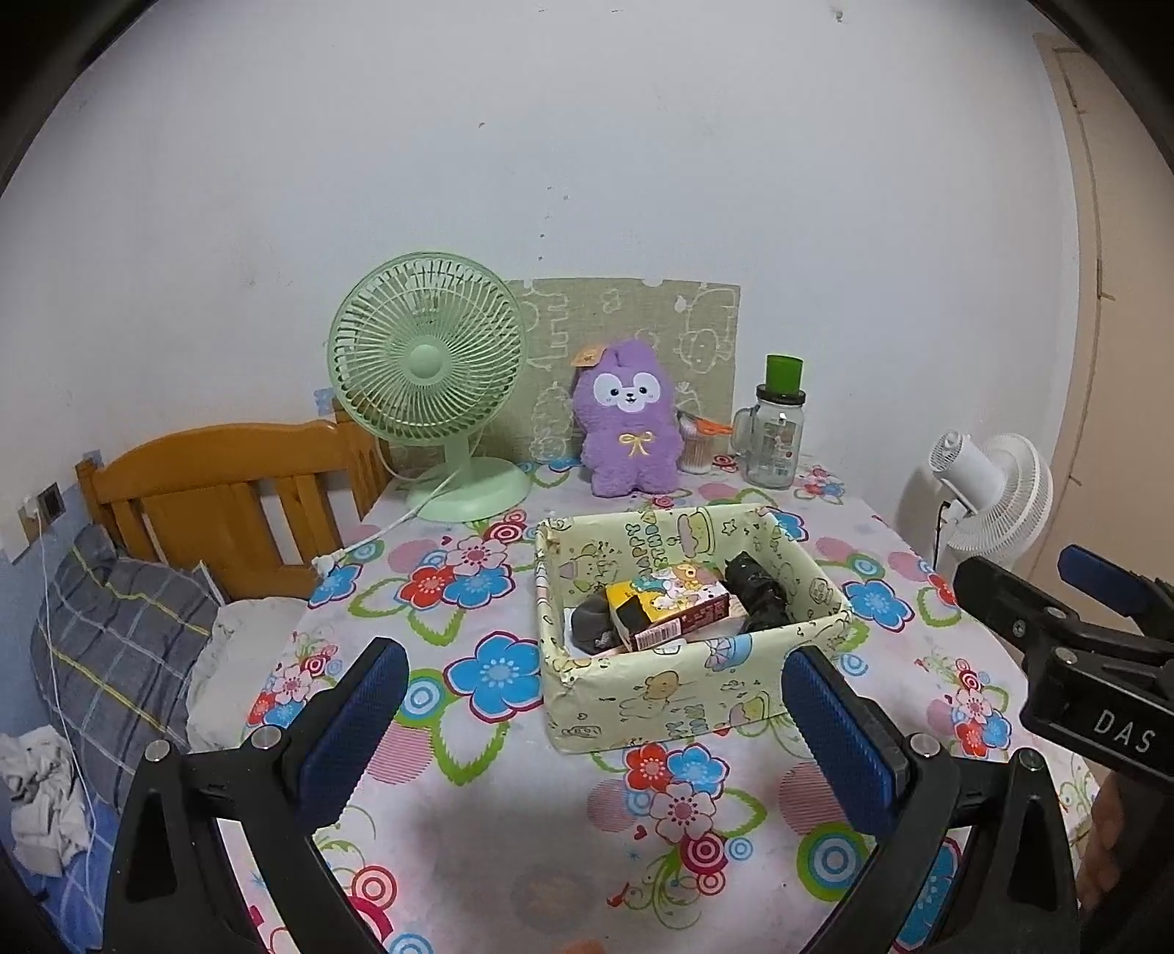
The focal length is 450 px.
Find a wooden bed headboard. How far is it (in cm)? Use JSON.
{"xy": [205, 511], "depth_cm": 65.4}
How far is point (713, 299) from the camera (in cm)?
61.4
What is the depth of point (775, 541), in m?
0.34
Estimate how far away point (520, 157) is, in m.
0.49
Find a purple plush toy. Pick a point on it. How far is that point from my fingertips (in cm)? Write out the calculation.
Where the fingertips would meet: pixel (591, 631), depth ≈ 13.1 cm
Purple plush toy: pixel (621, 398), depth ≈ 58.2 cm
Forward = object depth - fingertip depth = 58.2 - 13.1 = 45.1 cm
Right of the fingertips ≈ 4.0 cm
Down from the fingertips ≈ -18.6 cm
Straight-line distance = √(forward² + right² + down²) = √(45.1² + 4.0² + (-18.6)²) = 48.9 cm
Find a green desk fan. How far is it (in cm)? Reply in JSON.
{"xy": [425, 349], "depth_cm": 40.1}
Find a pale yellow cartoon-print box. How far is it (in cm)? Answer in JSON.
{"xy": [679, 690], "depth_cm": 23.8}
